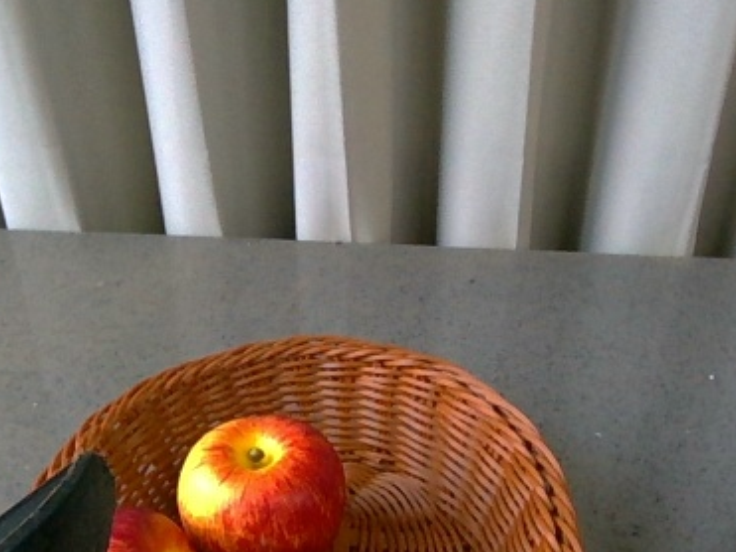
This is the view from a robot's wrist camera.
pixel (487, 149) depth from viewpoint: 64.2 centimetres
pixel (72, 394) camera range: 51.3 centimetres
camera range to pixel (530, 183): 65.9 centimetres
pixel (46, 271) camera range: 66.4 centimetres
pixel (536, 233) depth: 70.1 centimetres
